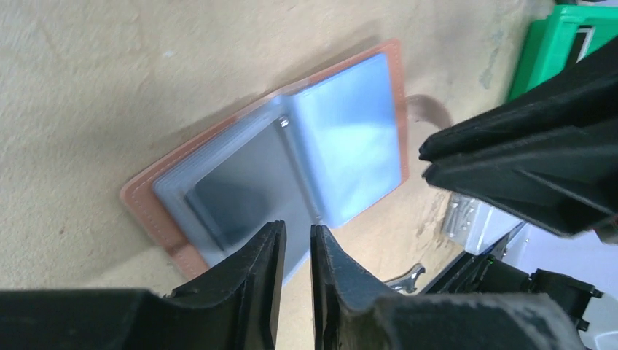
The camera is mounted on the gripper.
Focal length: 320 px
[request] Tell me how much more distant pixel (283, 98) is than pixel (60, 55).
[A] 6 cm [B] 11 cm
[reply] [A]
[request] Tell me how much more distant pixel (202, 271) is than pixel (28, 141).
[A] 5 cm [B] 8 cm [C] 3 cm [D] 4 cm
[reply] [A]
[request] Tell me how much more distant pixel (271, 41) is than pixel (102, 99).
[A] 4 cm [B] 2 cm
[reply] [A]
